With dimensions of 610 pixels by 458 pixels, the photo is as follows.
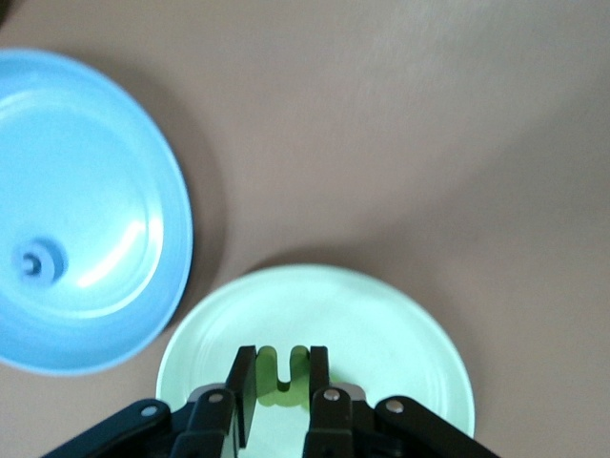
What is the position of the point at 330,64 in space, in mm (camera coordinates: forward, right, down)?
(218, 14, -98)

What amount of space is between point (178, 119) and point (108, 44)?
6.3cm

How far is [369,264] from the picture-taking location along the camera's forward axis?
0.775ft

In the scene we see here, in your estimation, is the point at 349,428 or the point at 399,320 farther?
the point at 399,320

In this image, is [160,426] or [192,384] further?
[192,384]

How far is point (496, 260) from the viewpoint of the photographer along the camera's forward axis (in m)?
0.228

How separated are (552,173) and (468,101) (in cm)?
6.5

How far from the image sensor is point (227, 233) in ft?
0.793

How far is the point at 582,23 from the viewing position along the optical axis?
0.201 m

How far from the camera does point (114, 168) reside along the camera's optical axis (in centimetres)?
23.4

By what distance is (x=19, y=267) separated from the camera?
251 mm

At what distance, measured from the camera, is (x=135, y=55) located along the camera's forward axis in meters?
0.228

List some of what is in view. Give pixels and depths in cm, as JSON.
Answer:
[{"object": "green letter", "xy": [267, 380], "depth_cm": 14.9}]

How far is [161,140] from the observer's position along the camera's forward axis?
212mm

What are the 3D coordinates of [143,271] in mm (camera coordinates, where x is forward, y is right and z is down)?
(246, -109, 27)

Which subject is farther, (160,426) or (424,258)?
(424,258)

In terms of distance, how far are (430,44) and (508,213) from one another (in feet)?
0.360

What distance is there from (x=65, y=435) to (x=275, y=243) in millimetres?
229
